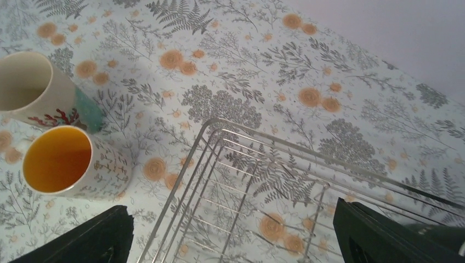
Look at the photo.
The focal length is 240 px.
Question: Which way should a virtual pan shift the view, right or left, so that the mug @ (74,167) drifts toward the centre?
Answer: left

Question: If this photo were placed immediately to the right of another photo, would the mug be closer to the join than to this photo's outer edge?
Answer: yes

